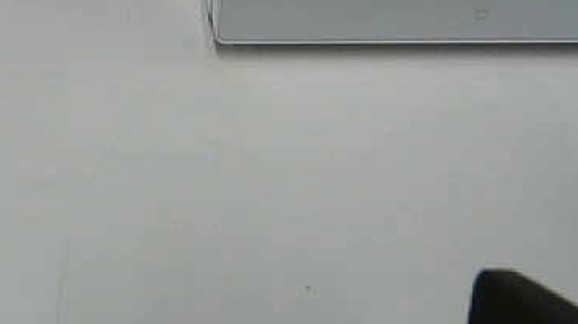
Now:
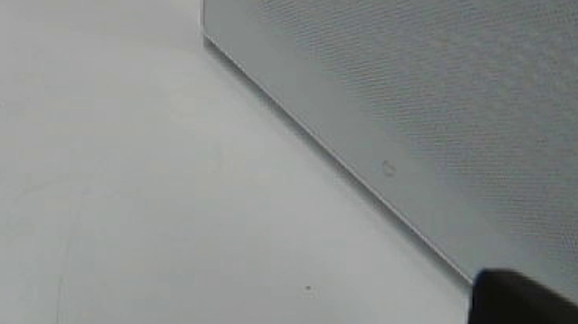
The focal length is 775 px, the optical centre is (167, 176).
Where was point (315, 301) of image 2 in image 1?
[316, 301]
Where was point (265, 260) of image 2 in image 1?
[265, 260]
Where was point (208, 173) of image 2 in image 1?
[209, 174]
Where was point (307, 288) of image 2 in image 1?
[308, 289]
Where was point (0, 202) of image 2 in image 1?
[1, 202]
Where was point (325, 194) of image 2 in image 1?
[325, 194]
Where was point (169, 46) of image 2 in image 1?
[169, 46]
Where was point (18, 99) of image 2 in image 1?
[18, 100]
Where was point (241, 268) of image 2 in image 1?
[242, 268]
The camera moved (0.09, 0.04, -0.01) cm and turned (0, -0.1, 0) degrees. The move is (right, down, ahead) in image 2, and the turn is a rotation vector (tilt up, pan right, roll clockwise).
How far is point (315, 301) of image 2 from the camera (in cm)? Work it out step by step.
Match in image 1: (316, 301)
Lens distortion: small
With the camera's turn undone = (316, 301) rotated by (0, 0.1, 0) degrees = (317, 301)
Parallax in x = 317 - 315 = 2 px, too small to triangulate
Depth: about 41.8 cm
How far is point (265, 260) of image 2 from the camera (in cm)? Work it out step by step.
Match in image 1: (265, 260)
Lens distortion: small
With the camera's turn undone = (265, 260) rotated by (0, 0.1, 0) degrees = (266, 260)
Parallax in x = 266 - 265 = 1 px, too small to triangulate
Depth: about 43.5 cm
